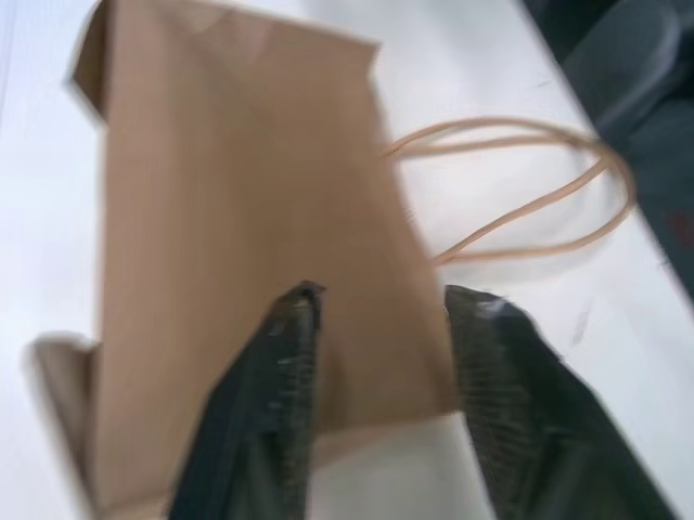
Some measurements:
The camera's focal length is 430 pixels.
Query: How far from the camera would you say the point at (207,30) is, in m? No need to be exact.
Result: approximately 0.17 m
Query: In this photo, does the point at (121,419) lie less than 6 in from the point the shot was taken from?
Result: yes
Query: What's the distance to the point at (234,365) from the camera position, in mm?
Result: approximately 73 mm
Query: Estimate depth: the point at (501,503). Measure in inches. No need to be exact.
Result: approximately 3 in
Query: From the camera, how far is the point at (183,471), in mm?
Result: approximately 60 mm
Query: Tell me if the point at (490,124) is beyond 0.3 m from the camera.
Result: no
